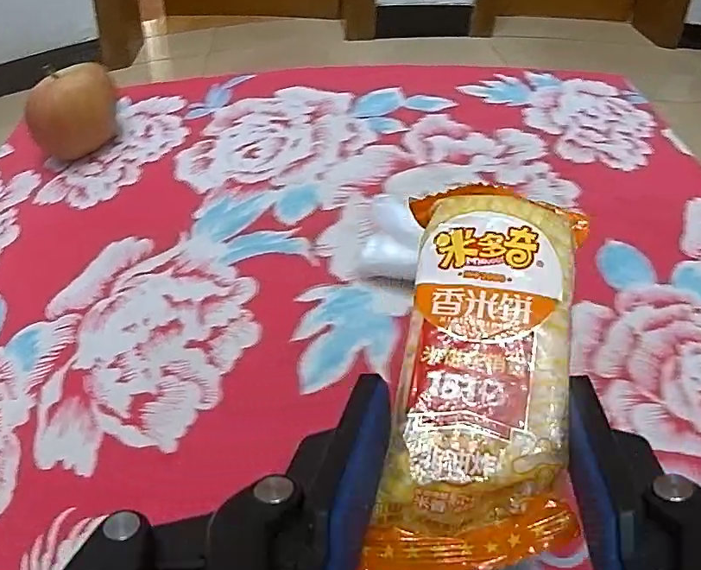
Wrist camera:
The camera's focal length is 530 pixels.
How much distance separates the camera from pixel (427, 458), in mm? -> Approximately 102 millimeters
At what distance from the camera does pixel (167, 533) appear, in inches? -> Approximately 3.1 inches
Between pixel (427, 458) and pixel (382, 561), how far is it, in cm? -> Approximately 2.5 centimeters
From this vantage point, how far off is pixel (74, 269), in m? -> Approximately 0.270 meters
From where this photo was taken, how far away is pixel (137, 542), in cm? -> Approximately 7.0 centimeters
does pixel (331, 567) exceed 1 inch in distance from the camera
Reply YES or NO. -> YES
